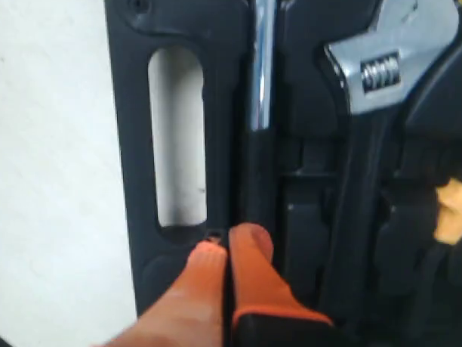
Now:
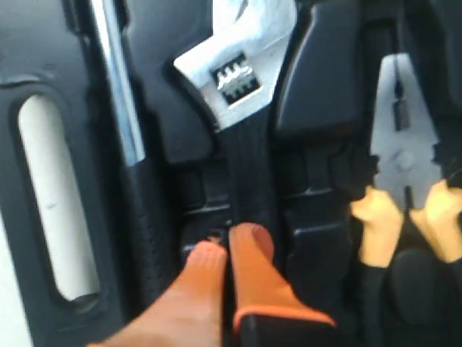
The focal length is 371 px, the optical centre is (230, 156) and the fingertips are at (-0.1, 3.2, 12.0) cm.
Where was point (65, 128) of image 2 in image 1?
[204, 84]
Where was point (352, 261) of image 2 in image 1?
[429, 237]
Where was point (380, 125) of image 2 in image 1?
out of view
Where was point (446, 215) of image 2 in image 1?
out of view
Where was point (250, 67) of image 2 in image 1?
[398, 66]
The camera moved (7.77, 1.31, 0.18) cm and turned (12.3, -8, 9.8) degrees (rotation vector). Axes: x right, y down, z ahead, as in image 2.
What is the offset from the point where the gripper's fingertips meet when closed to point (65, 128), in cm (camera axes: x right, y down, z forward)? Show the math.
Match in image 1: (204, 84)
Lens distortion: small
Without the rotation = (204, 84) rotated by (-12.3, 8, -9.8) degrees = (251, 165)
Parallax in x = 251 − 65 = 186 px
Pixels from centre = 251 − 230 = 21 px
Depth = (focal length × move right − pixels from centre × move ahead) / parallax = (371 × 7.77 − 21 × 0.18) / 186 = (2882.67 − 3.78) / 186 = 2878.89 / 186 = 15.5 cm
Right of the camera = (x − centre x) × depth / focal length = (65 − 230) × 15.5 / 371 = -6.9 cm
Down from the camera = (y − centre y) × depth / focal length = (128 − 156) × 15.5 / 371 = -1.2 cm
Offset = (right, down, depth) − fingertips = (-6.9, -1.2, 15.5) − (-0.1, 3.2, 12.0) = (-6.8, -4.4, 3.5) cm
If I closed now, would that point be between the fingertips? no
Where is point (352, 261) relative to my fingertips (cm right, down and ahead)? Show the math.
Match in image 1: (429, 237)
Lens distortion: small
Without the rotation = (429, 237) rotated by (-12.3, 8, -9.8) degrees = (539, 291)
Parallax in x = 539 − 352 = 187 px
Pixels from centre = 539 − 230 = 309 px
Depth = (focal length × move right − pixels from centre × move ahead) / parallax = (371 × 7.77 − 309 × 0.18) / 187 = (2882.67 − 55.62) / 187 = 2827.05 / 187 = 15.1 cm
Right of the camera = (x − centre x) × depth / focal length = (352 − 230) × 15.1 / 371 = 5.0 cm
Down from the camera = (y − centre y) × depth / focal length = (261 − 156) × 15.1 / 371 = 4.3 cm
Offset = (right, down, depth) − fingertips = (5.0, 4.3, 15.1) − (-0.1, 3.2, 12.0) = (5.1, 1.1, 3.1) cm
If I closed now, would that point be between the fingertips? no
